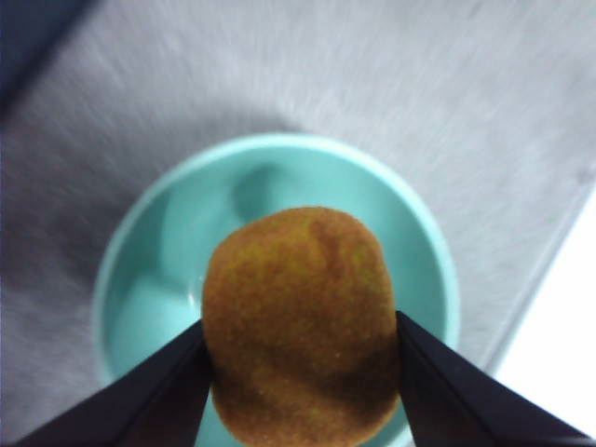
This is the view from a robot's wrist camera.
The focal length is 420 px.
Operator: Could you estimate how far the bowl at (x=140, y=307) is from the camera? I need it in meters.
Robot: 0.160 meters
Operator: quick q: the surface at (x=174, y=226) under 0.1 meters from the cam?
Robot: No
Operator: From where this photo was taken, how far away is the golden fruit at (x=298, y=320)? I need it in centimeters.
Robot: 10.0 centimeters
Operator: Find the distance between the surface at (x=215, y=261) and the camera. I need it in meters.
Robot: 0.108 meters
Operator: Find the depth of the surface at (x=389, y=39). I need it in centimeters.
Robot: 21.6 centimeters
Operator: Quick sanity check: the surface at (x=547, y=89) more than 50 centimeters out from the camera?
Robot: No
